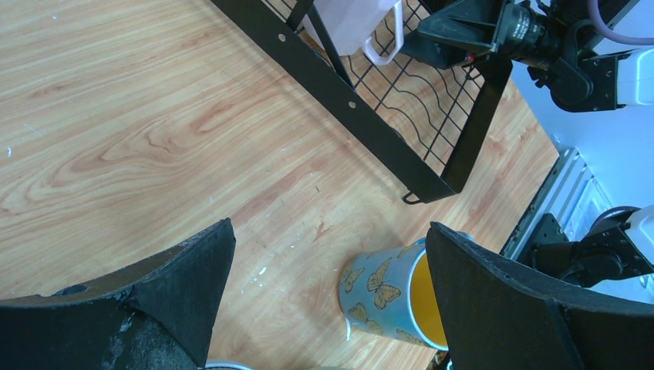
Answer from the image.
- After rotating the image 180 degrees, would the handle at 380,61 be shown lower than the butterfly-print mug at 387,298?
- Yes
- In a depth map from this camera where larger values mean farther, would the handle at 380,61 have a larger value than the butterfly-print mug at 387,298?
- Yes
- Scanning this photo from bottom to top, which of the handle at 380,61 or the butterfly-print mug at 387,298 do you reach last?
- The handle
